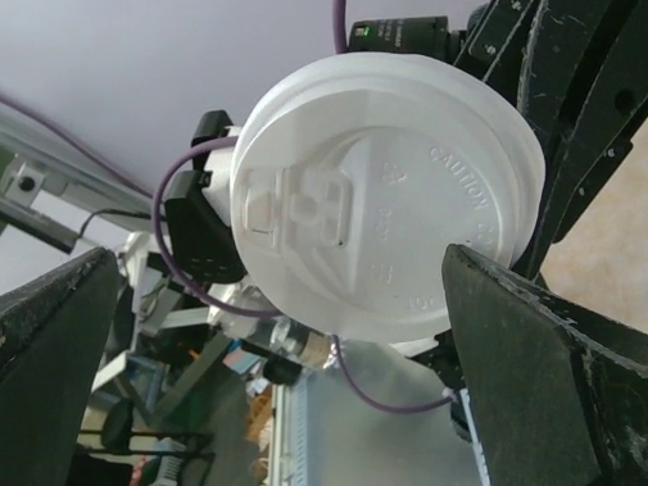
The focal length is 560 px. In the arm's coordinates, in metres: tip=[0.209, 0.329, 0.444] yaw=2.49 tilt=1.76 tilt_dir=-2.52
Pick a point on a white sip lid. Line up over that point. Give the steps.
White sip lid: at (388, 166)
Where the gripper would land: (348, 294)
Gap right in the image ~ 0.037 m
Gap up in the image ~ 0.006 m
Image right, in the arm's axes = (cos(yaw), sin(yaw)) = (cos(2.49), sin(2.49)) = (-0.795, 0.606)
Image up, in the arm's axes = (-sin(yaw), cos(yaw)) = (-0.606, -0.795)
Move = gap right * image right + gap up * image up = 0.037 * (-0.795, 0.606) + 0.006 * (-0.606, -0.795) = (-0.033, 0.018) m
Goal = tip + move = (0.209, 0.329) + (-0.033, 0.018) = (0.176, 0.347) m
Distance to move = sqrt((-0.033)**2 + 0.018**2) = 0.038 m
Lined up before moving (within 0.02 m)? 0.038 >= 0.02, so no
